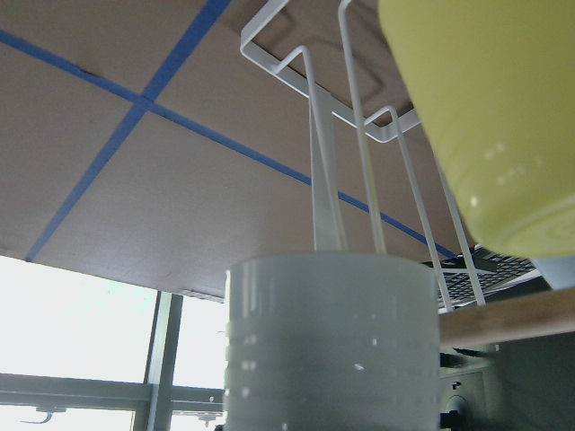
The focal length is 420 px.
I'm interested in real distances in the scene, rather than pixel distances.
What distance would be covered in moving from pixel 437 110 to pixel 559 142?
33 mm

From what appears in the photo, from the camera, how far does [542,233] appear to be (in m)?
0.096

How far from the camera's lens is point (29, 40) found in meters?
0.245

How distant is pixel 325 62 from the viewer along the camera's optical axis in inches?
10.13

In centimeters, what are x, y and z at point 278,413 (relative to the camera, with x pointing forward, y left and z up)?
(9.9, 0.2, -4.8)

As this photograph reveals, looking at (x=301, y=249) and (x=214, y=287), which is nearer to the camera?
(x=301, y=249)

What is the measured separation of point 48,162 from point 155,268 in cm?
25.7

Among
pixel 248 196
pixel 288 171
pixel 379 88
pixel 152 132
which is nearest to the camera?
pixel 379 88

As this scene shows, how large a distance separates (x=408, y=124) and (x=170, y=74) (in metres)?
0.165

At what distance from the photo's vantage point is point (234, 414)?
0.356 ft

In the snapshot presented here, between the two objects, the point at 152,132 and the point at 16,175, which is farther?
the point at 16,175

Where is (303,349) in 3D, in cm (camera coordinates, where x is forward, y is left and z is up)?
(9.9, -0.3, -3.2)

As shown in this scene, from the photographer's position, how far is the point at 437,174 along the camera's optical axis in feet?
1.204

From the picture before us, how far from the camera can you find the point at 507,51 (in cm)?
9.1

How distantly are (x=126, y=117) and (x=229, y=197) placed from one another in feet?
0.429

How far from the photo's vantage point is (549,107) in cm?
8.4

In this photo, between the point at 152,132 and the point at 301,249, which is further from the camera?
the point at 301,249

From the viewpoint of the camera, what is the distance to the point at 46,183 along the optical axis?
38.5 cm

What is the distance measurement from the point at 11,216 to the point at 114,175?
163mm

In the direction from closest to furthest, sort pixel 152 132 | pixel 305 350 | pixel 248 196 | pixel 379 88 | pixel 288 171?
1. pixel 305 350
2. pixel 379 88
3. pixel 152 132
4. pixel 288 171
5. pixel 248 196

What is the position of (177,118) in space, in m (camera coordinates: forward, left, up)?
(0.305, 0.081, 0.070)

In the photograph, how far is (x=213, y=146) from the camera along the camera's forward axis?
334 mm

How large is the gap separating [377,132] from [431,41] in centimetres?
20.3
